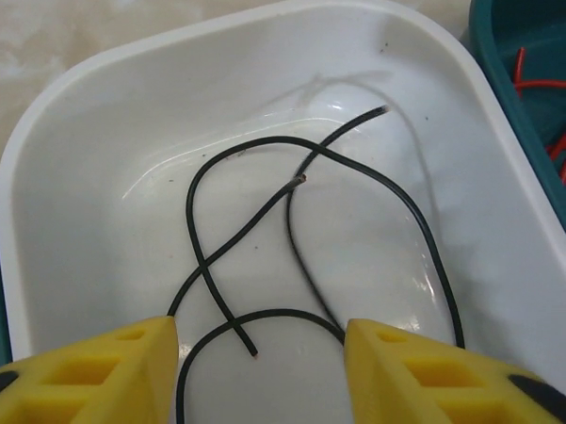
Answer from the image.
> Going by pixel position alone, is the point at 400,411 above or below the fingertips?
below
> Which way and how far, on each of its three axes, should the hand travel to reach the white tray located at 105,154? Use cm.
left by 6.5, then up by 2.2, then forward by 7.7
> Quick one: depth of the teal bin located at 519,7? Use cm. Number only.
16.8
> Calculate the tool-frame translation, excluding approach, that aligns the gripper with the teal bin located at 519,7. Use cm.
right by 11.8, then up by 7.8
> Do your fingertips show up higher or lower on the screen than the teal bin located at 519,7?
lower
